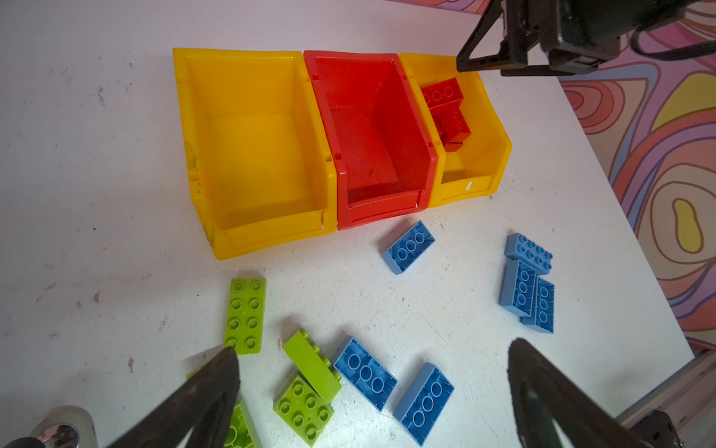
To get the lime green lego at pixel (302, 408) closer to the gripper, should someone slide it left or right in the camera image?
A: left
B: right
B: right
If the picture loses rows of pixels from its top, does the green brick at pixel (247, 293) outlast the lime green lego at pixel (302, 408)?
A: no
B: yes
A: no
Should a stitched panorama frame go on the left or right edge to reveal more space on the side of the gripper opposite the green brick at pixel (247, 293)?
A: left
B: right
B: right
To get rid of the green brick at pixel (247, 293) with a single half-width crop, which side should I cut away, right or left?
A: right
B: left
B: left
